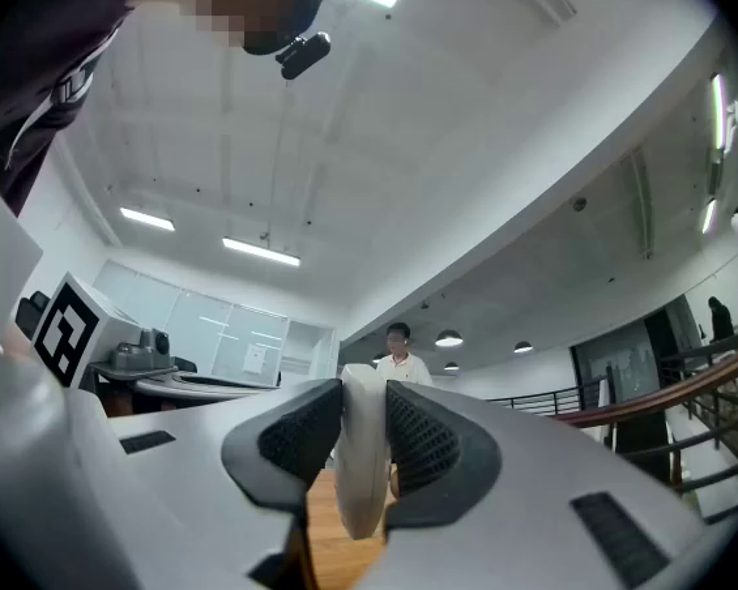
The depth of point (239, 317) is 343 cm.
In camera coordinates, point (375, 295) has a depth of 313 cm.
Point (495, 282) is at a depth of 387 cm.
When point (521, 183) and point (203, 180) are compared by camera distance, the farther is point (203, 180).
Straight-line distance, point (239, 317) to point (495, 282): 533 cm.
